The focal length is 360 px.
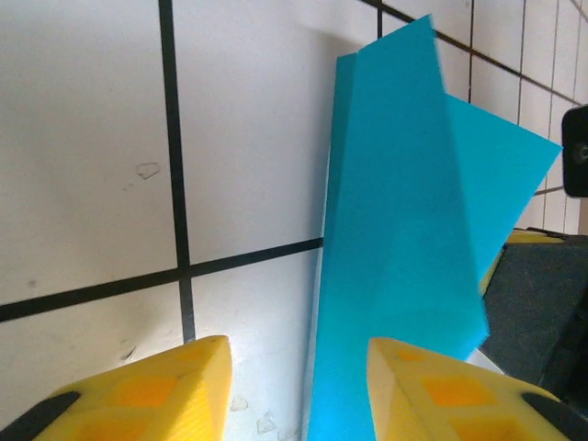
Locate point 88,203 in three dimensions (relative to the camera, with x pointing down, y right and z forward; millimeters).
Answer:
(-5, -50, 88)

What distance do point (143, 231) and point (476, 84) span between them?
23.2 cm

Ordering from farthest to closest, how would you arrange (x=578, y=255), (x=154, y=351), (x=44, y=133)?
(x=578, y=255) > (x=154, y=351) > (x=44, y=133)

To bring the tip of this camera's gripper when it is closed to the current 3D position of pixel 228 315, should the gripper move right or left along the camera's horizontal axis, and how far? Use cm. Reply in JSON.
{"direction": "left", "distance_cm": 2.2}

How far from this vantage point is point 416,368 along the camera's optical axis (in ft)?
0.239

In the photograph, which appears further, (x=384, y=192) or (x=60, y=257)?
(x=384, y=192)

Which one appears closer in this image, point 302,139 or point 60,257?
point 60,257

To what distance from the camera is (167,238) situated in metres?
0.102

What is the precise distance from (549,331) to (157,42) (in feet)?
0.523

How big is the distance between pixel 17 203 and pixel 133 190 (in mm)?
25

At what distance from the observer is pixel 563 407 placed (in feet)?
0.198

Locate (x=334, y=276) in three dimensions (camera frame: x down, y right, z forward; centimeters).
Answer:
(1.9, 1.5, 13.1)

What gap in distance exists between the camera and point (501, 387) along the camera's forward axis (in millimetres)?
66

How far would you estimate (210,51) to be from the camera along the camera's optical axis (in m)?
0.107

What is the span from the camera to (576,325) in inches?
5.11

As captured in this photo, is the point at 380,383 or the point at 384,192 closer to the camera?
the point at 380,383

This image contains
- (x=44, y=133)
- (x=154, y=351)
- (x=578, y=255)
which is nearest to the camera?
(x=44, y=133)

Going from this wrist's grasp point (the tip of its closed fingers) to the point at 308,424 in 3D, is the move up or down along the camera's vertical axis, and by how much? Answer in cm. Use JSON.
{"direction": "down", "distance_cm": 4.6}

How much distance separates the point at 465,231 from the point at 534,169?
1.18 inches

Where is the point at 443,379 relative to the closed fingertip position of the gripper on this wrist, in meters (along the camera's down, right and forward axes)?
(-0.003, 0.028, -0.022)

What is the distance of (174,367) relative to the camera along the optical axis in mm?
73

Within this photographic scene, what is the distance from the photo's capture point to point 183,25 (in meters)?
0.100

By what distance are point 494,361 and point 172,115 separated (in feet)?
0.457

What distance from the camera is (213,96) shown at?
108 millimetres

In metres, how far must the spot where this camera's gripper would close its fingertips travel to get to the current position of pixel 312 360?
0.060

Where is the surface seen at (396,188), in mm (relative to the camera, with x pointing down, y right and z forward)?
(-11, 33, 116)

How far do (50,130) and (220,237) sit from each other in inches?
2.07
